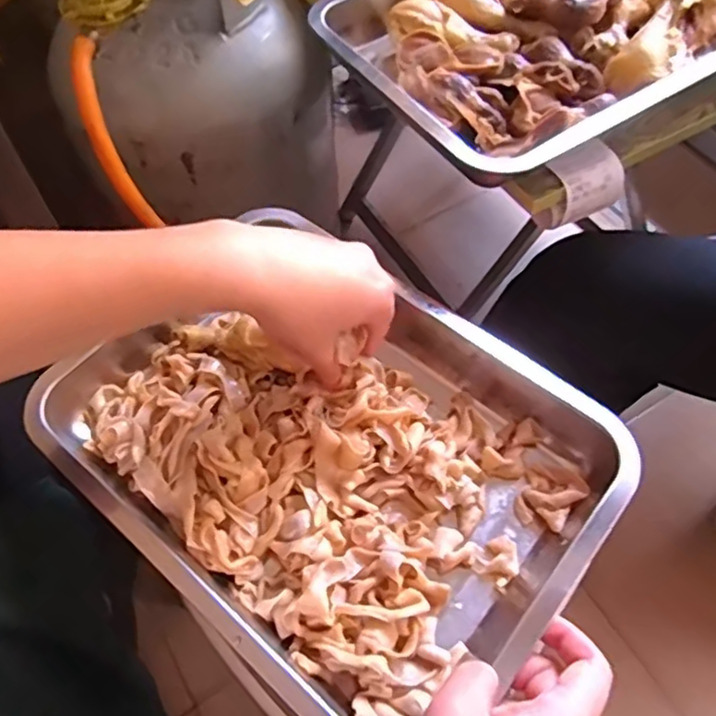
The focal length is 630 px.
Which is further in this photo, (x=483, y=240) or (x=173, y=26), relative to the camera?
(x=483, y=240)

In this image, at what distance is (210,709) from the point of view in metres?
0.810

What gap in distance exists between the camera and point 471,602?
410 mm

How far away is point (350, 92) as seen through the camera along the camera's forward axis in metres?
1.399

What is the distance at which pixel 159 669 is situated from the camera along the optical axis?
828mm

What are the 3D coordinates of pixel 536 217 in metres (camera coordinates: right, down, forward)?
(0.142, -0.113, 0.513)

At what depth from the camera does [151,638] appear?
84.1 centimetres

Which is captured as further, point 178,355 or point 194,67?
point 194,67

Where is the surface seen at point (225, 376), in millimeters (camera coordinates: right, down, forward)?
(-98, 14, 464)

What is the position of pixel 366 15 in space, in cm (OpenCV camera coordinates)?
(0.8, -31.8, 58.1)

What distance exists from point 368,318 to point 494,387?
0.151 m

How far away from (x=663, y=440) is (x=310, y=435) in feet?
2.434

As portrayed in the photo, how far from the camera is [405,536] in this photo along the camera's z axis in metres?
0.420

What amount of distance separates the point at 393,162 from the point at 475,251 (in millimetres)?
233

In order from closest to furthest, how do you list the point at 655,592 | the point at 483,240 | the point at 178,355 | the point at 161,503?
the point at 161,503 → the point at 178,355 → the point at 655,592 → the point at 483,240

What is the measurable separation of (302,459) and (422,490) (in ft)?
0.276

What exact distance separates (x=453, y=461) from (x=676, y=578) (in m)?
0.635

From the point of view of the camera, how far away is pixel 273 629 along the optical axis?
38.0 cm

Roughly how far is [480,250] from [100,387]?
2.731ft

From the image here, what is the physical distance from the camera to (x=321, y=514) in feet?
1.337

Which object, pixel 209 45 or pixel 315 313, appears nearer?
pixel 315 313

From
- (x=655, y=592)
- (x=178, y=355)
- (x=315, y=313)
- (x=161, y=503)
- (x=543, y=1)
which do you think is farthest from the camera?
(x=655, y=592)

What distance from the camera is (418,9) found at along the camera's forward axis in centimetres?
55.4
